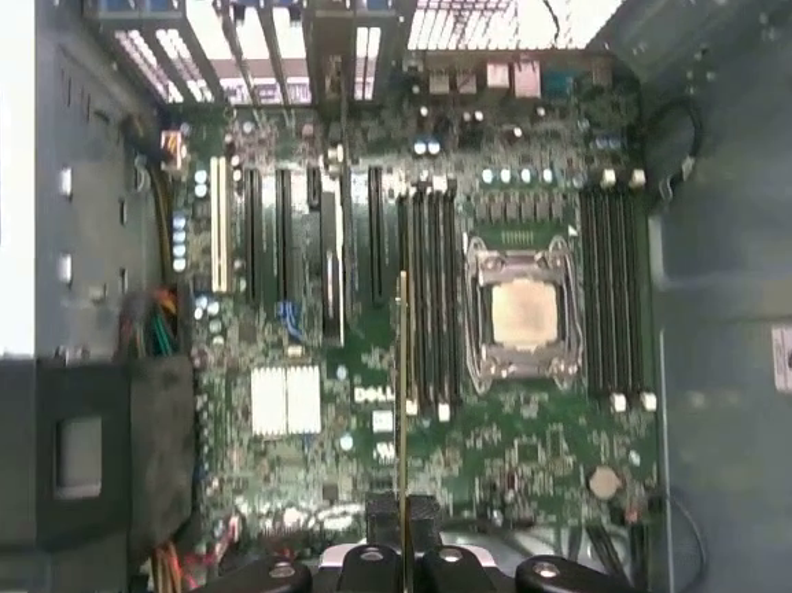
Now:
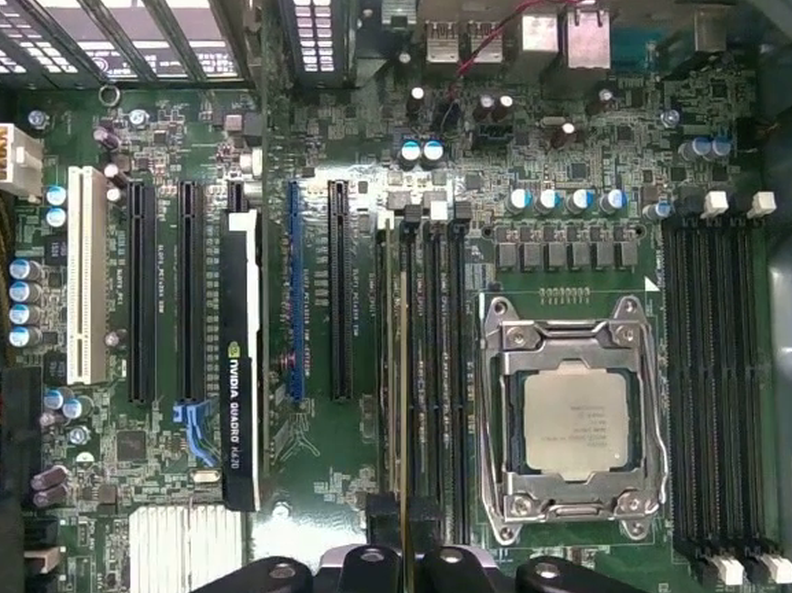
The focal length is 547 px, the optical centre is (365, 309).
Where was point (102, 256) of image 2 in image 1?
[229, 214]
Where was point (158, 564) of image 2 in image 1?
[268, 401]
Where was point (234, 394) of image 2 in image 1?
[329, 277]
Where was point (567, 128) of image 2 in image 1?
[517, 132]
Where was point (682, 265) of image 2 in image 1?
[592, 217]
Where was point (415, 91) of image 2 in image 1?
[422, 110]
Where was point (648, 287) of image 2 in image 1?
[570, 232]
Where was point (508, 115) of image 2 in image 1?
[480, 125]
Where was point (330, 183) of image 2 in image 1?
[370, 167]
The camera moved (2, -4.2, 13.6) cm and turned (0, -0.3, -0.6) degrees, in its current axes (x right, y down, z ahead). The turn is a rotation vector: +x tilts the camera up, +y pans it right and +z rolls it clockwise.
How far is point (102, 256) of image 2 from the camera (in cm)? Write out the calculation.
Match in image 1: (229, 214)
Lens distortion: small
Without the rotation = (229, 214) rotated by (0, 0.3, 0.6) degrees = (233, 213)
Shift in x = 233 - 102 = 131 px
Pixels from centre = 233 - 365 = -132 px
Depth = (focal length × move right - pixels from centre × move ahead) / shift = (547 × 2 - (-132) × 13.6) / 131 = (1094 - (-1795.2)) / 131 = 2889.2 / 131 = 22.1 cm
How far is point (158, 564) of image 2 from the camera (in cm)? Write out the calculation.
Match in image 1: (268, 401)
Lens distortion: small
Without the rotation = (268, 401) rotated by (0, 0.3, 0.6) degrees = (270, 400)
Shift in y = 400 - 564 = -164 px
Pixels from centre = 400 - 309 = 91 px
Depth = (focal length × move down - pixels from centre × move ahead) / shift = (547 × (-4.2) - 91 × 13.6) / (-164) = (-2297.4 - 1237.6) / (-164) = -3535 / (-164) = 21.6 cm
